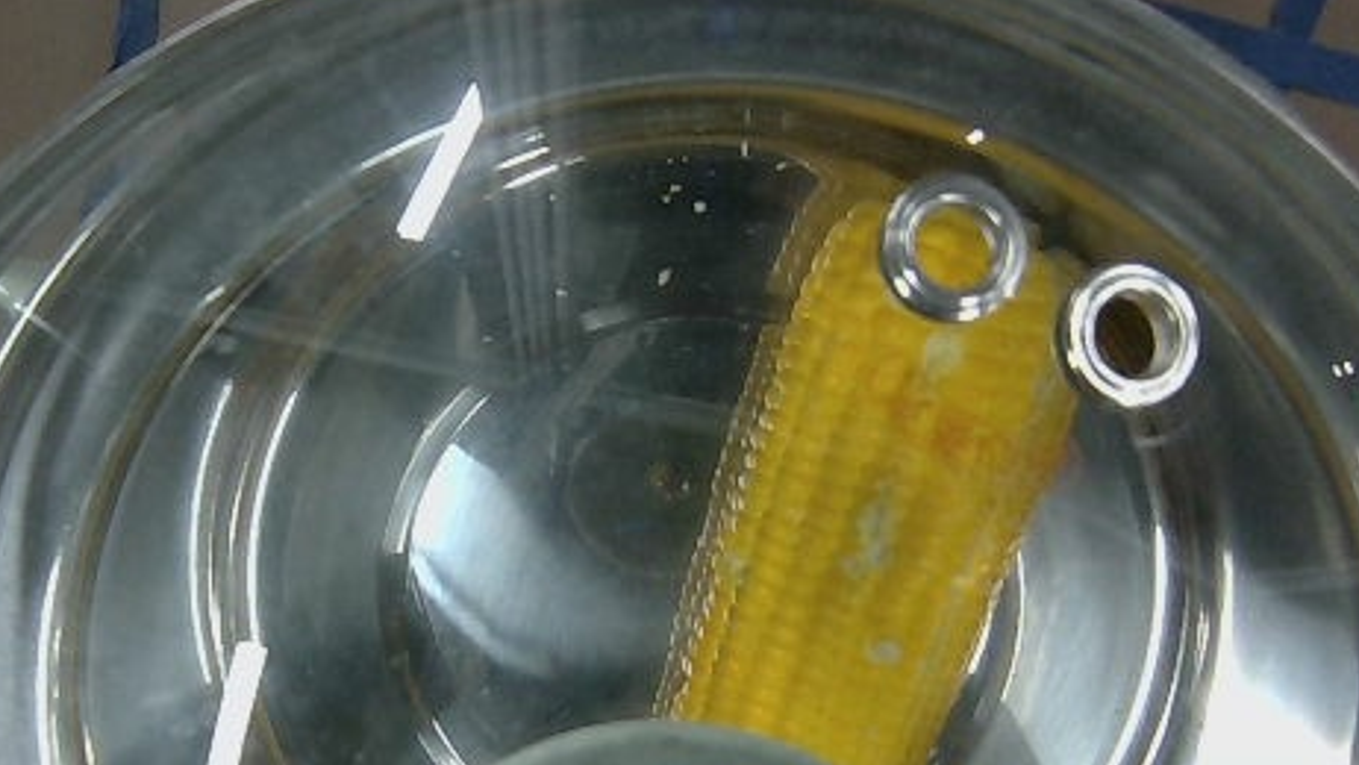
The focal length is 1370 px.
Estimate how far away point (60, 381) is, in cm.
18.8
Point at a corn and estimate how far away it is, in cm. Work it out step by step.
Location: (898, 436)
Edges: (735, 428), (1019, 541)
Size in pixels = √((1019 - 735)² + (541 - 428)²) = 306 px
Physical size ≈ 5.4 cm
Depth = focal length × physical size / size in pixels = 1370 × 5.4 / 306 = 24.2 cm
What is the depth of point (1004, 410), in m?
0.23
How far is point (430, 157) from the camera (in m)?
0.19
